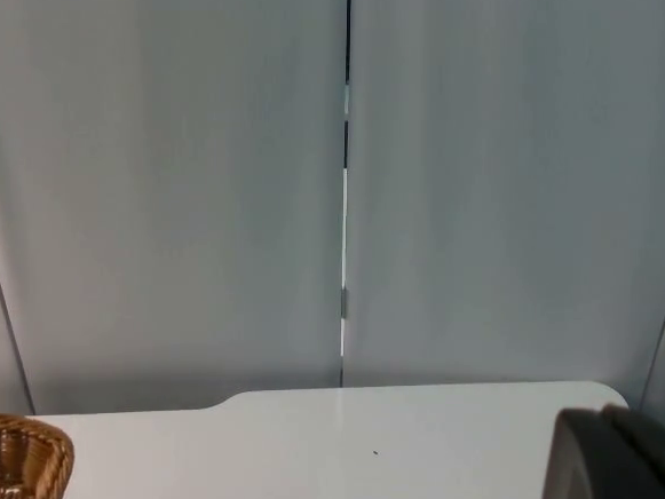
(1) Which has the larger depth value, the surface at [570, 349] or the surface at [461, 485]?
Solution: the surface at [570, 349]
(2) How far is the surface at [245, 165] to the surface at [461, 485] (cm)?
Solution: ~42 centimeters
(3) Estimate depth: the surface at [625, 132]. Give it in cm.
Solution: ~74 centimeters
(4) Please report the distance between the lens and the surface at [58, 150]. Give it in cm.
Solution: ~74 centimeters
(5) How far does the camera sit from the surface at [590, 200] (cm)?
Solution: ~78 centimeters
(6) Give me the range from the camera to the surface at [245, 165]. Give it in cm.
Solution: ~75 centimeters
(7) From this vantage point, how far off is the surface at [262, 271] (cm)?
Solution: ~83 centimeters
